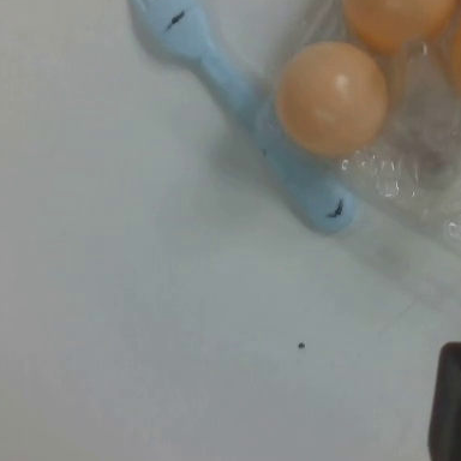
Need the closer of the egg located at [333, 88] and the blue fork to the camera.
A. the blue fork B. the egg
B
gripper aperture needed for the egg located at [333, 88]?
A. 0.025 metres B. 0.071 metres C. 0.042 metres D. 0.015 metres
C
